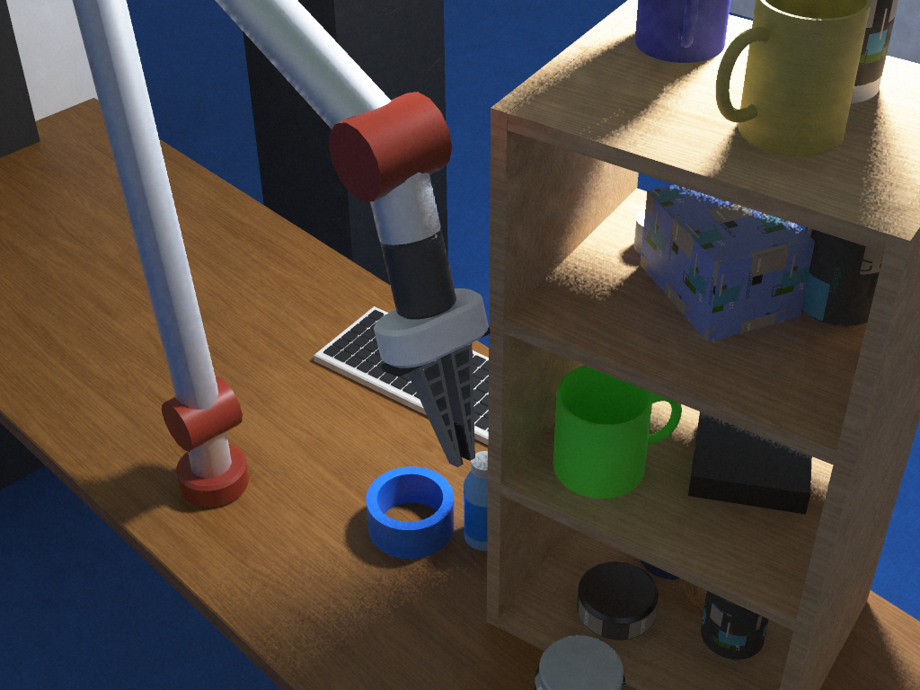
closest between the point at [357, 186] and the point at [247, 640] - the point at [357, 186]
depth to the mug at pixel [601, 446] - 123 centimetres
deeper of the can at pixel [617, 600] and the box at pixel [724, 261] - the can
